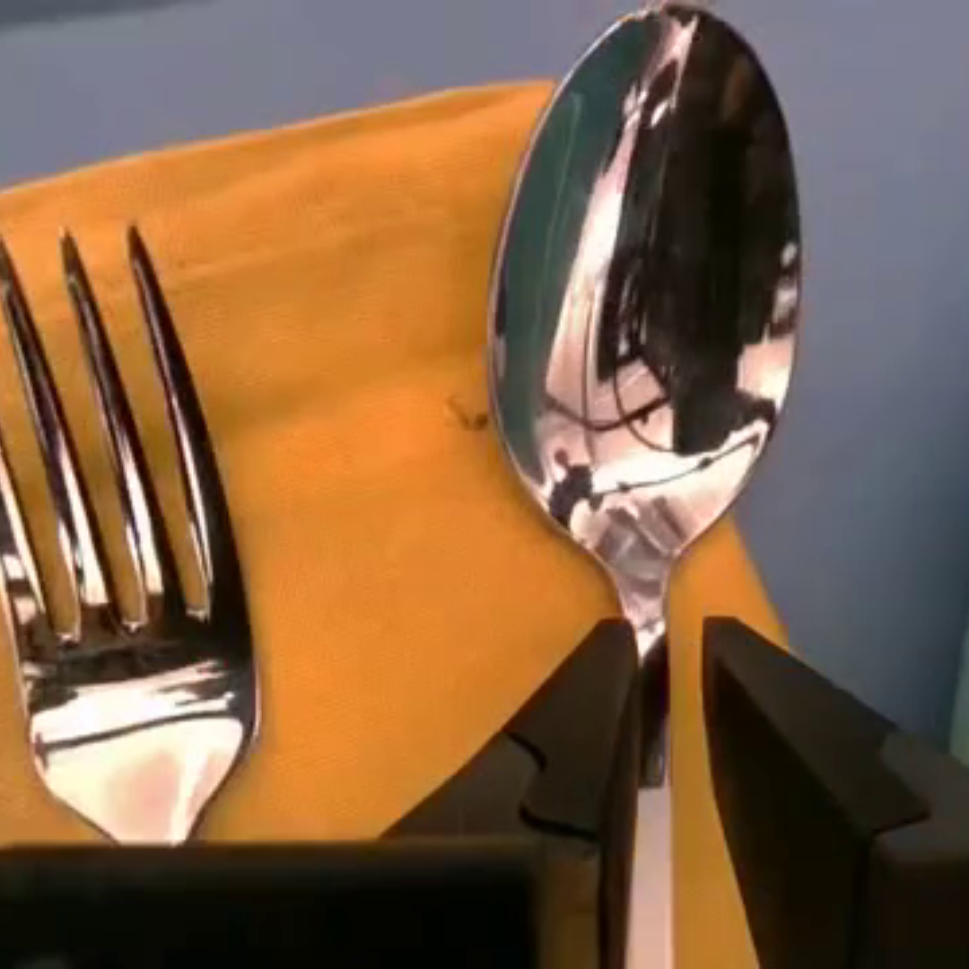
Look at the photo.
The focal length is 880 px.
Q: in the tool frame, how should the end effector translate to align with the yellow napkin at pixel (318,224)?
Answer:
The move is 4.3 centimetres left and 5.0 centimetres up.
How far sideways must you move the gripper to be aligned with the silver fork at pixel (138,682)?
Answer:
Approximately 6.1 centimetres left.
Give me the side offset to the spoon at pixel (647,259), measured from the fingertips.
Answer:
Probably 0.2 centimetres left.
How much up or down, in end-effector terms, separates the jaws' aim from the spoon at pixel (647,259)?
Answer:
4.6 centimetres up relative to the gripper axis.
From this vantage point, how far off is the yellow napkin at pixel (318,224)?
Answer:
Around 10.8 centimetres.
